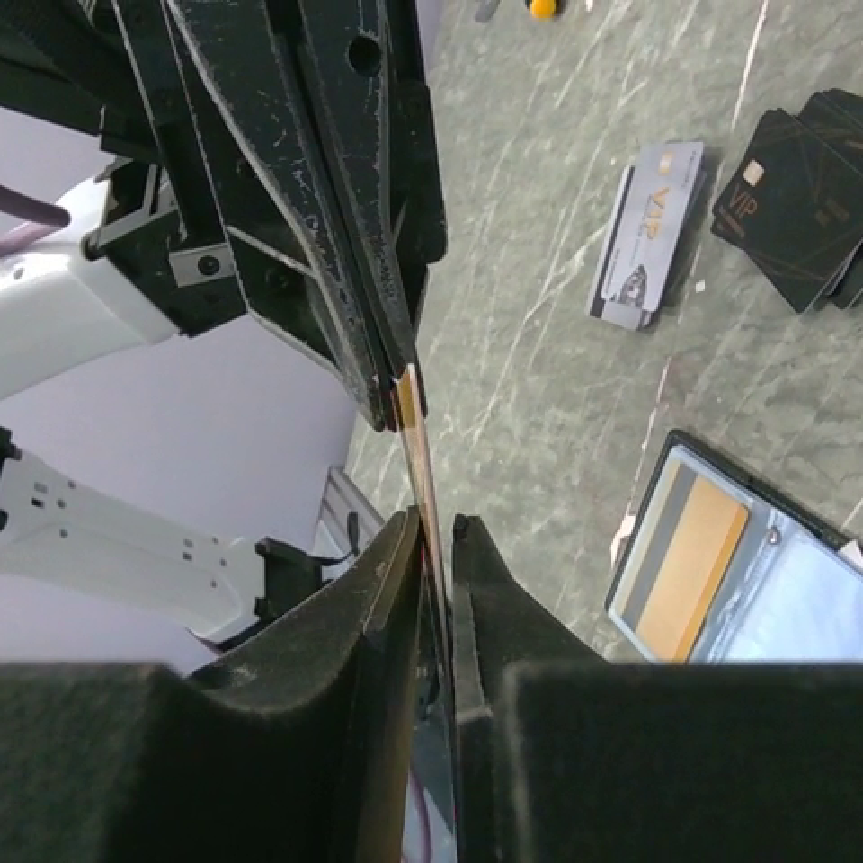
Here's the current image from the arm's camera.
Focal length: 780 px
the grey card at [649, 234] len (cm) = 10
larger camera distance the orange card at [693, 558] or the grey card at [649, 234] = grey card
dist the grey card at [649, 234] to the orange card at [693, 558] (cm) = 17
